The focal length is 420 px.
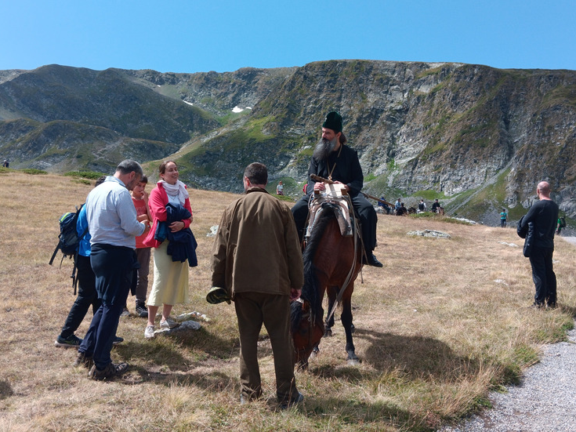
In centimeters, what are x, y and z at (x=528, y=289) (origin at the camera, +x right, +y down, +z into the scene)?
(538, 165, 959)

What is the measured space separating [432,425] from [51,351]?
4835mm

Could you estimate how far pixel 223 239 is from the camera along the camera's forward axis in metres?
3.98

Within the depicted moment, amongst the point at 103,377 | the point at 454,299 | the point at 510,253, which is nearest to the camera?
the point at 103,377

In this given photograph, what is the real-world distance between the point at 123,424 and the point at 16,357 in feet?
9.65

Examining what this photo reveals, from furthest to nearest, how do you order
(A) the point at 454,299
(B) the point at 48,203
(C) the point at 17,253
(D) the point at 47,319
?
(B) the point at 48,203
(C) the point at 17,253
(A) the point at 454,299
(D) the point at 47,319

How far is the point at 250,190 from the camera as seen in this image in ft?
13.4

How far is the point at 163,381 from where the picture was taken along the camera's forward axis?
4785mm

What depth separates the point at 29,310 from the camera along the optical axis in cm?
737

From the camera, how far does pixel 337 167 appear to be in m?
6.04

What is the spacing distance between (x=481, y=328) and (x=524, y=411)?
97.3 inches

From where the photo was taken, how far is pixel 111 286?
4.67 m

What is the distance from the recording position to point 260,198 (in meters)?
3.91

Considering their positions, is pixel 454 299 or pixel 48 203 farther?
pixel 48 203

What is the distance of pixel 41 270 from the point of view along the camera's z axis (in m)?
10.5

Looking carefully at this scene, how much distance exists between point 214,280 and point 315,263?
1432 mm

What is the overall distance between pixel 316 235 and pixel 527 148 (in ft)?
287

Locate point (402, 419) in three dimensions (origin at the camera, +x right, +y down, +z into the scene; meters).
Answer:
(1.02, 1.82, 3.82)

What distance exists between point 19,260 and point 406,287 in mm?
10135

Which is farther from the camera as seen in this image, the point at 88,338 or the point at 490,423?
the point at 88,338

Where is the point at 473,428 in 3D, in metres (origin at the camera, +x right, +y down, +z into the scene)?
(1.67, 1.91, 3.84)

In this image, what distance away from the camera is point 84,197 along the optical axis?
83.9ft
